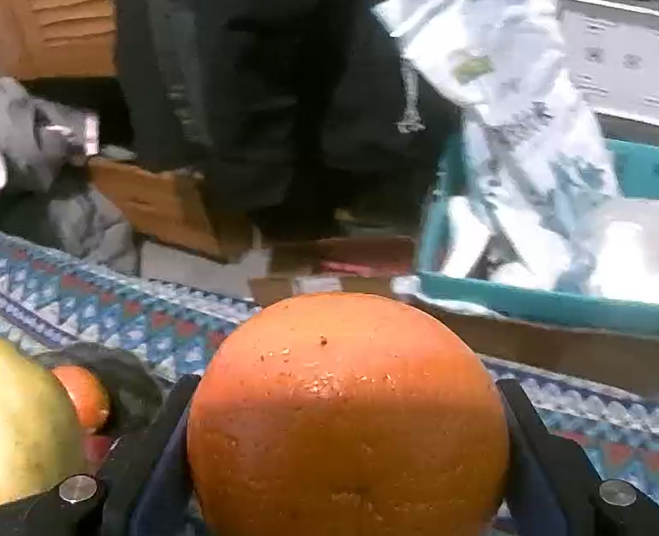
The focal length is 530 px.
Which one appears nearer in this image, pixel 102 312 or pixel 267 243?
pixel 102 312

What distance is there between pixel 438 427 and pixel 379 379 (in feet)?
0.040

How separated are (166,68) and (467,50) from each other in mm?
390

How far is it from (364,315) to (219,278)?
3.240 ft

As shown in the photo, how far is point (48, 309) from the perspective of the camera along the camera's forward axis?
20.96 inches

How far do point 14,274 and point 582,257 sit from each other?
0.659 metres

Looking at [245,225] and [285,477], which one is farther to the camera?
[245,225]

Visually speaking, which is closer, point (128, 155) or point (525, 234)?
point (525, 234)

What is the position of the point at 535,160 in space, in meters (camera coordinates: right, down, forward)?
(0.212, -0.111, 0.508)

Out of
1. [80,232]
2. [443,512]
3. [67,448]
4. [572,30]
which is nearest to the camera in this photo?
[443,512]

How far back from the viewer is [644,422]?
1.102 feet

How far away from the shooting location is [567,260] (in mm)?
530

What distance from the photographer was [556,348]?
20.51 inches

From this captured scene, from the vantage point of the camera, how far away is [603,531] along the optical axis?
65 millimetres

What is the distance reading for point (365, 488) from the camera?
0.252 ft

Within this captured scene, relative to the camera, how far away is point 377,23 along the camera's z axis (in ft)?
1.767

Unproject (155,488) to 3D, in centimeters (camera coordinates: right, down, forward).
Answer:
(-2.9, 3.7, 8.0)

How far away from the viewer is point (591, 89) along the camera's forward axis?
61.5 cm

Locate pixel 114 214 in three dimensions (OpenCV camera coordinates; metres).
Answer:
(-0.462, -0.113, 1.063)

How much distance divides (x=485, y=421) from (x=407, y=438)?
0.016 metres

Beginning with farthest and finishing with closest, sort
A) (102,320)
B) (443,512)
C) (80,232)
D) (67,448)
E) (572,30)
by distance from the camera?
(80,232), (572,30), (102,320), (67,448), (443,512)

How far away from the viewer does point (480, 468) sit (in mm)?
82

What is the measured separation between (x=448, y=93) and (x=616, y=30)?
0.283 m
